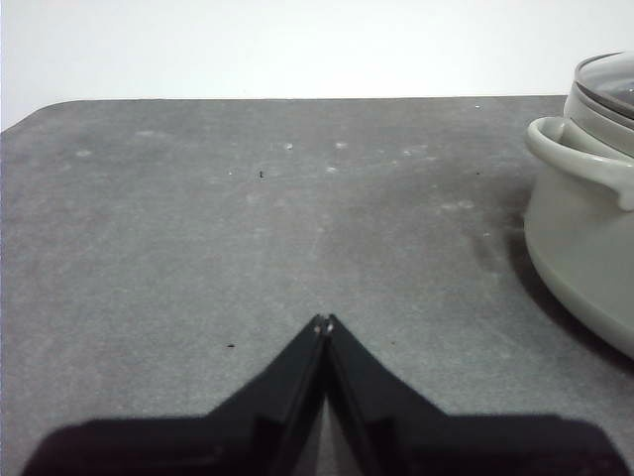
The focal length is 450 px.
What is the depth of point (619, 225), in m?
0.234
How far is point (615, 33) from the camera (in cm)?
69.6
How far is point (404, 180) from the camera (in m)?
0.480
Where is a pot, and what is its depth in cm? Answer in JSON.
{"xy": [580, 213], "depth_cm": 25.8}
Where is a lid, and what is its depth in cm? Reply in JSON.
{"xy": [604, 78], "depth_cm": 31.5}
